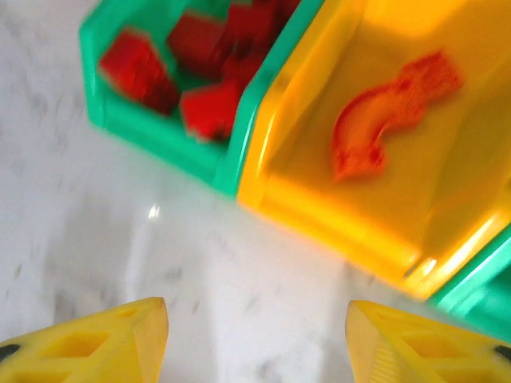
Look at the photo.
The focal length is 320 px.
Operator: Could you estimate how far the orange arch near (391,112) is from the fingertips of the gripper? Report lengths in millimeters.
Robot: ~175mm.
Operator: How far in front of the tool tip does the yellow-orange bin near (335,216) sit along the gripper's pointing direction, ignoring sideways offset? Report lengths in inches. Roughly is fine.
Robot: ~3in.
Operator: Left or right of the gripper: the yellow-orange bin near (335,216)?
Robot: Right.
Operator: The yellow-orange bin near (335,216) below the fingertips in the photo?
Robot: No.
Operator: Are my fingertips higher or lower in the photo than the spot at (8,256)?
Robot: Lower.
